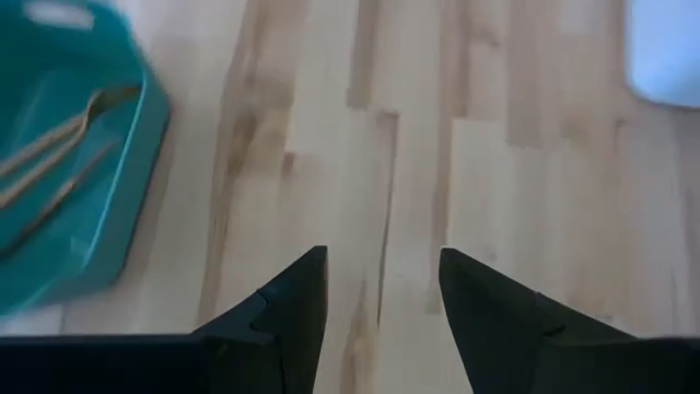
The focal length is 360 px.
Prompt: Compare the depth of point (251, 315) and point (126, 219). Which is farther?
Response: point (126, 219)

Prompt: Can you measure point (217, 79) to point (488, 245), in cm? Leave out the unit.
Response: 25.8

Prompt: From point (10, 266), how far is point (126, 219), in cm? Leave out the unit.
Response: 10.0

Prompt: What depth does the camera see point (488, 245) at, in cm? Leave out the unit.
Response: 26.3

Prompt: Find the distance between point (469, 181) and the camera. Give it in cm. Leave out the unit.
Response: 27.5

